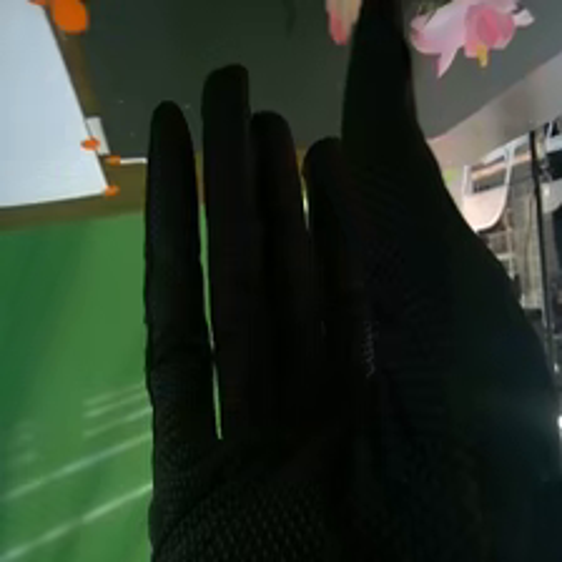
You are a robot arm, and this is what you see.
Camera-to-point 43,136 range? Reply in plain English. Looks like 20.1 cm.
From the camera, how far is point 334,94? Reply in plain English. 25.3 cm or so.
how far between point 51,196 and point 43,136
Reply in plain English. Roughly 9.6 cm.
